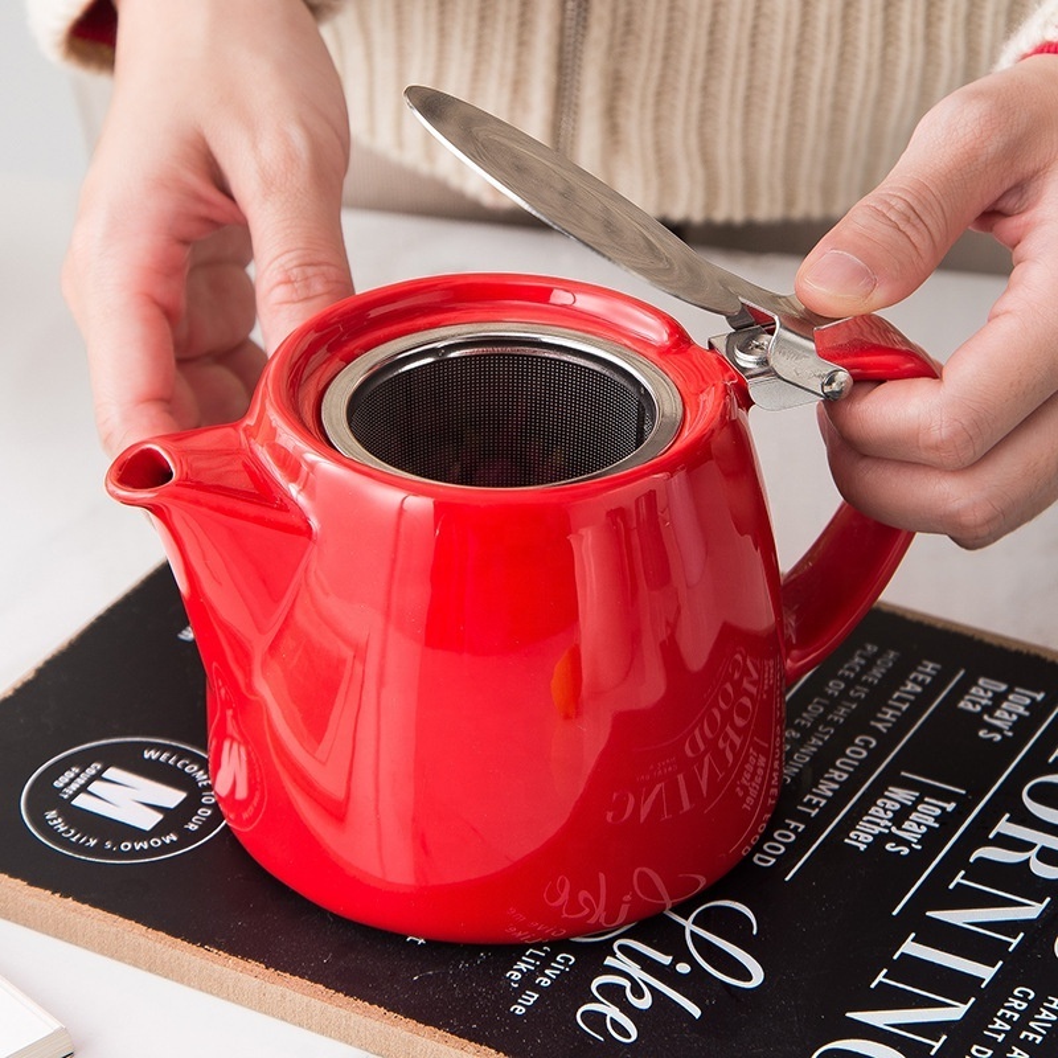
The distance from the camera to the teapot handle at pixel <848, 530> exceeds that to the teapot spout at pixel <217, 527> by 67 mm.
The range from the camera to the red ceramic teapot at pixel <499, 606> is 427 mm.
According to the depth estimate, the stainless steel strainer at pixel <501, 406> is 480 mm from the camera.
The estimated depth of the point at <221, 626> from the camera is 454 mm.
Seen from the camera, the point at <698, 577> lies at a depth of 442 mm.
